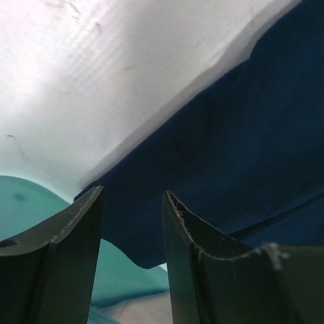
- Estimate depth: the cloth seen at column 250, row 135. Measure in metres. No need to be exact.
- 0.15 metres.
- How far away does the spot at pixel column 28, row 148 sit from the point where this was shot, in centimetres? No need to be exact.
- 17 centimetres.
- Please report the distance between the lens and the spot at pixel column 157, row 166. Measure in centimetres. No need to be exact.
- 18 centimetres.
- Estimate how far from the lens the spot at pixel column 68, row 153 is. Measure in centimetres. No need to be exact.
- 17 centimetres.
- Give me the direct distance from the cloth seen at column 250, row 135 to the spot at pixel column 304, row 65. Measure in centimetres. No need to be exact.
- 4 centimetres.
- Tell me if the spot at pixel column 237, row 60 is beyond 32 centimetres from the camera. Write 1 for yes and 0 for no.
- 0
